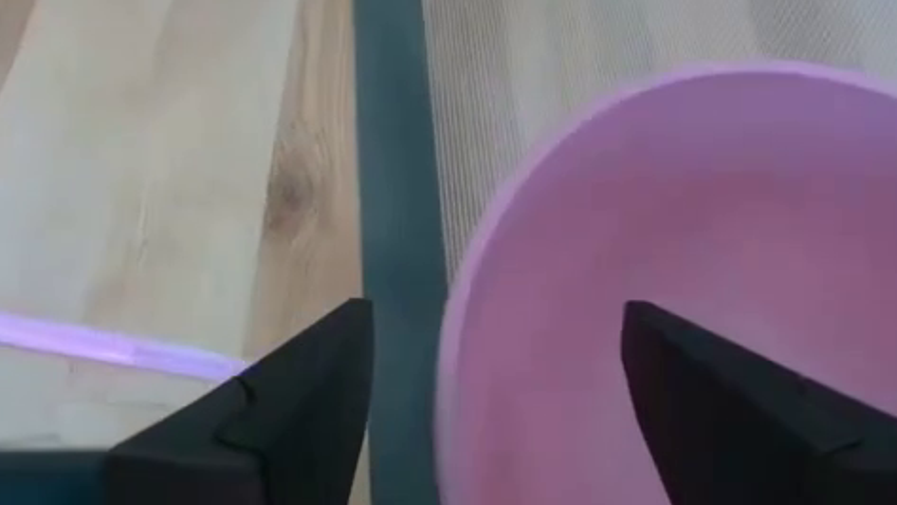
| fingertip-to-pink bowl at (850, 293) distance | 10.5 centimetres |
